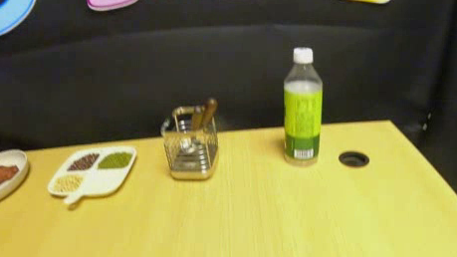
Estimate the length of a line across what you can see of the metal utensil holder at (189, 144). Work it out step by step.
True size ≈ 9.0 cm
Edge pixels: (163, 142), (216, 142)
Size in pixels = 216 - 163 = 53 px
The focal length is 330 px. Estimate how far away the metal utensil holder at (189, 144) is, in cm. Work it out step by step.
Distance from the camera = focal length * true size / size in pixels = 330 * 9.0 / 53 = 56.0 cm
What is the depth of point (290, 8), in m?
0.622
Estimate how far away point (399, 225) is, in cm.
41.3
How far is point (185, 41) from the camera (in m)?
0.642
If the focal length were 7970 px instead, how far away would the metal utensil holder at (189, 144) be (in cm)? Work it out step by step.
Distance from the camera = focal length * true size / size in pixels = 7970 * 9.0 / 53 = 1353.4 cm
